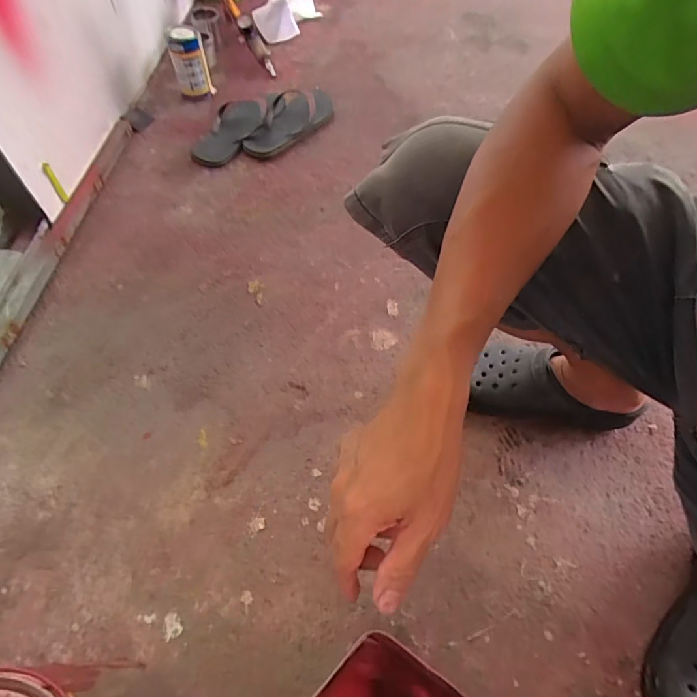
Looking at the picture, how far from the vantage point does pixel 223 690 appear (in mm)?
489

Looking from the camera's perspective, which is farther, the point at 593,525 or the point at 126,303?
the point at 126,303

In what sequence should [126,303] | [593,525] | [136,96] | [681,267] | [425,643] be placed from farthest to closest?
[136,96] > [126,303] > [593,525] > [425,643] > [681,267]

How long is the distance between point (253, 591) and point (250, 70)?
1.142 m

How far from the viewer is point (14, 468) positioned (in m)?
0.612

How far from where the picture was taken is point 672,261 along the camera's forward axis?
0.384m

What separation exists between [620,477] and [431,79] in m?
0.963

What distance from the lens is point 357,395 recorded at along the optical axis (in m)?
0.681

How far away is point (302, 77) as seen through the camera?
3.622ft

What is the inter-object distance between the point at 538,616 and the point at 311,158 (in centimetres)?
87.0

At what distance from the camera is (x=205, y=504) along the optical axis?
0.596 metres

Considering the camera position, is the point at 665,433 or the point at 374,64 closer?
the point at 665,433

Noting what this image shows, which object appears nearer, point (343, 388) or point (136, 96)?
point (343, 388)

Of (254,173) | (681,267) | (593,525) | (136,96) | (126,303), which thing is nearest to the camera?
(681,267)

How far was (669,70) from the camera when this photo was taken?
225 mm

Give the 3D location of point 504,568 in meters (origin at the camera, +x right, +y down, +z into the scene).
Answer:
(0.189, 0.266, 0.559)

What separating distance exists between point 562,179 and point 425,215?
105 mm

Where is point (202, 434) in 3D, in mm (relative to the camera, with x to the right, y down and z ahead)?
(-204, 121, 645)

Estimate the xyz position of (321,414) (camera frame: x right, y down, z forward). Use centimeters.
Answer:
(-3.9, 9.5, 66.5)

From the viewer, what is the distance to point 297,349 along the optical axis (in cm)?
72.3

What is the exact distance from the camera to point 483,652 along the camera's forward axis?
511 millimetres

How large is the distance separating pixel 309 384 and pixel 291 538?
0.217 m

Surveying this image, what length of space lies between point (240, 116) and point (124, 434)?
0.699 m
